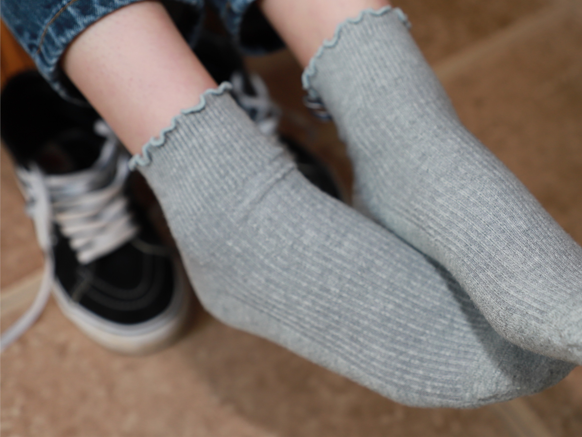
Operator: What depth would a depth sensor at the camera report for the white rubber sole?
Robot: 682 mm
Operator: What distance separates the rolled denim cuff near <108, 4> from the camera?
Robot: 559 mm
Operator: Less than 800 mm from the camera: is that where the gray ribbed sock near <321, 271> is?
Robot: yes
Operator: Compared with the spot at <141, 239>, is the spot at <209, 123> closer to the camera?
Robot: yes
